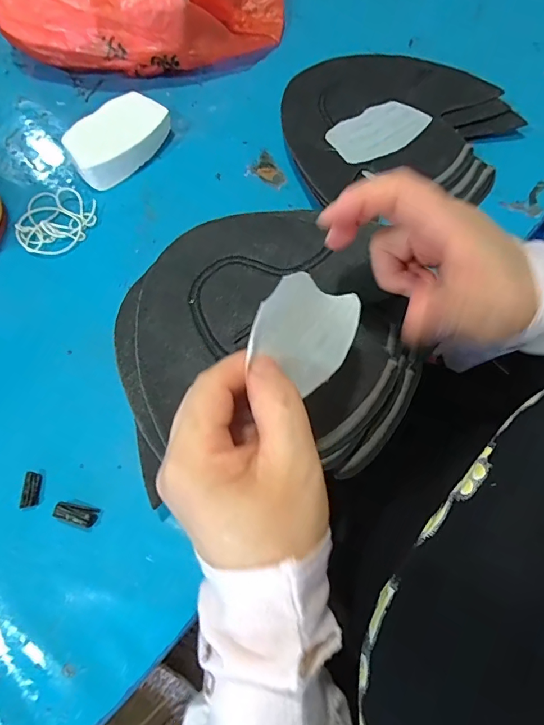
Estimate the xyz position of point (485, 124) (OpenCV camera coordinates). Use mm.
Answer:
(198, -221, 413)

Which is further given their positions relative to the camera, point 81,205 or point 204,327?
point 81,205

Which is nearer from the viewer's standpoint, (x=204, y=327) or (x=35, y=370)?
(x=204, y=327)

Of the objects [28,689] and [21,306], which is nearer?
[28,689]

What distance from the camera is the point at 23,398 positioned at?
13.28 inches

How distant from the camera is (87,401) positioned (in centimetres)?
33.9

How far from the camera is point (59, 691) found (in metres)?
0.27

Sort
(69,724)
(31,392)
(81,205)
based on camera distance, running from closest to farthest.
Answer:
(69,724)
(31,392)
(81,205)

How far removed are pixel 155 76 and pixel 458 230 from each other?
393 mm

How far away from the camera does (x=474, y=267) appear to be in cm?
22.0

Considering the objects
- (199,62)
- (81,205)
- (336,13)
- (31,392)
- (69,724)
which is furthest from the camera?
(336,13)

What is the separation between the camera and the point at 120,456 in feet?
1.07

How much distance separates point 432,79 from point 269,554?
0.45 m

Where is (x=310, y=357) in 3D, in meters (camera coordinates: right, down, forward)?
(0.020, -0.003, 0.234)

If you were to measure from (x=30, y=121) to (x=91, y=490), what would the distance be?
36.6 cm

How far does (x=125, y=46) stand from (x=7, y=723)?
1.755 feet

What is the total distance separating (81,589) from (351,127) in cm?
43.2

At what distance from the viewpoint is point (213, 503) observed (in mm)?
180

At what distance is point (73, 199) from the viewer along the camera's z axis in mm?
400

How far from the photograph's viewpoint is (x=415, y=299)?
0.671 ft

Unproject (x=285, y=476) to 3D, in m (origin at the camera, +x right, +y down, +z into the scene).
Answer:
(0.005, 0.046, 0.181)

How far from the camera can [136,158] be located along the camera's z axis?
40.2cm

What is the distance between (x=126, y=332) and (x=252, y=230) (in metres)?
0.12
